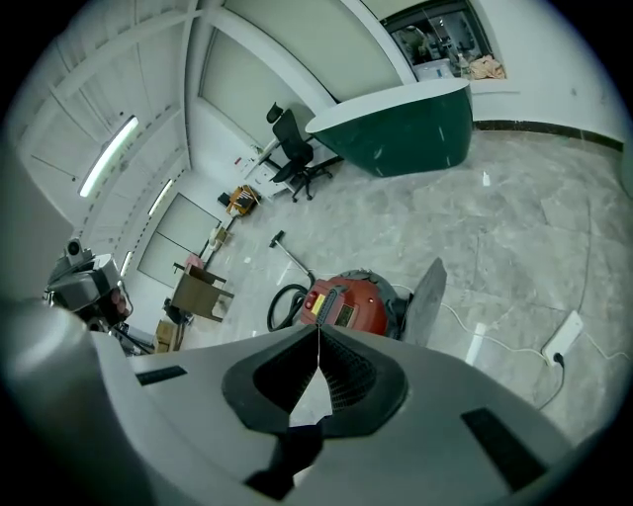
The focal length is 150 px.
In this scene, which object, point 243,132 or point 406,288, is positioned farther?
point 243,132

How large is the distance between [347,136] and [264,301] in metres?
1.572

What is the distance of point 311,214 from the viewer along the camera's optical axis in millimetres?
1627

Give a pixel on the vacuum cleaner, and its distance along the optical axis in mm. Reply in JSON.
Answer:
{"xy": [348, 306], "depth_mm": 348}

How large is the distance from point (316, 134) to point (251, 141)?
7.234ft

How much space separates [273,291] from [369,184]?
52.39 inches

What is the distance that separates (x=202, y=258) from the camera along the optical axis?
534.2cm

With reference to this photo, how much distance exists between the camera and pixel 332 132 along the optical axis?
0.898 m

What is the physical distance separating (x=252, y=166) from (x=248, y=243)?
1.350 m

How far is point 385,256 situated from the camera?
0.820 m

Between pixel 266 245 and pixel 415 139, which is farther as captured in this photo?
pixel 266 245

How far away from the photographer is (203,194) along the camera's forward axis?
467.2cm

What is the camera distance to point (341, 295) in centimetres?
35.9

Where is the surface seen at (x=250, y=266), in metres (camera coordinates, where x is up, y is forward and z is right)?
(-0.182, 2.063, -0.959)

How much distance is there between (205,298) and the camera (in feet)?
5.552

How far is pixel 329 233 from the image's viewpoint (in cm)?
125.0

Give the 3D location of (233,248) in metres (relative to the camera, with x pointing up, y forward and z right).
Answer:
(0.125, 3.306, -1.979)

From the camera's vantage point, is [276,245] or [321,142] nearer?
[321,142]
